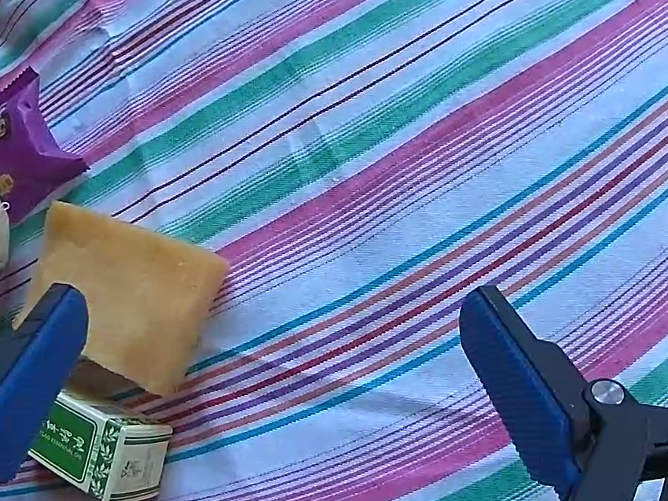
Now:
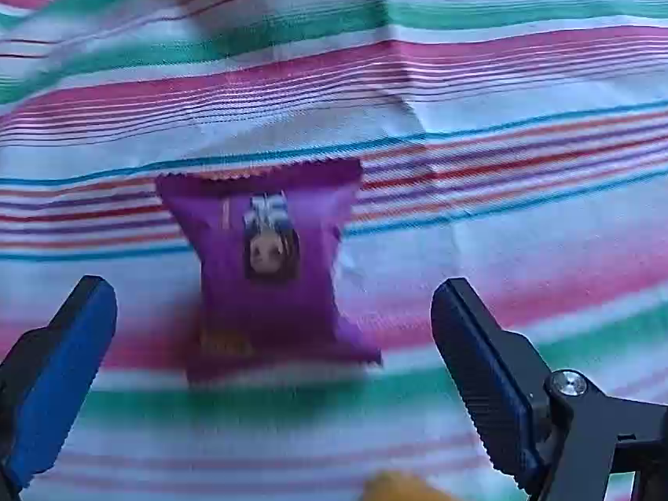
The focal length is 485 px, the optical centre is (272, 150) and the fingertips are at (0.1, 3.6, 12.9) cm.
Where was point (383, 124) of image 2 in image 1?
[91, 45]
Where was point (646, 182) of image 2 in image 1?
out of view
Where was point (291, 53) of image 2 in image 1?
[46, 35]
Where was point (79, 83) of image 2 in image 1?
out of view
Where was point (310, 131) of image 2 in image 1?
[56, 70]
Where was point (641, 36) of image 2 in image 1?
out of view
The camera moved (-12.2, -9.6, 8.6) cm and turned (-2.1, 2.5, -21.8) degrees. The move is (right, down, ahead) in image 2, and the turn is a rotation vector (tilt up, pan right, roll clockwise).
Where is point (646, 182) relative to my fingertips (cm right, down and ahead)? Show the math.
Match in image 1: out of view, so can't triangulate
Depth by eye ≈ 14.0 cm
Right of the camera ≈ 13.9 cm
Down from the camera ≈ 1.2 cm
From the fingertips = (right, down, depth) - fingertips = (13.9, 1.2, 14.0) - (0.1, 3.6, 12.9) = (13.8, -2.4, 1.1) cm
Between the fingers? no
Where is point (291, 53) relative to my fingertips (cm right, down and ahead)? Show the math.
Match in image 1: (46, 35)
Lens distortion: too large to triangulate
Depth by eye ≈ 18.0 cm
Right of the camera = (x - centre x) × depth / focal length = (291 - 272) × 18.0 / 485 = 0.7 cm
Down from the camera = (y - centre y) × depth / focal length = (53 - 150) × 18.0 / 485 = -3.6 cm
From the fingertips = (right, down, depth) - fingertips = (0.7, -3.6, 18.0) - (0.1, 3.6, 12.9) = (0.6, -7.2, 5.1) cm
Between the fingers? no
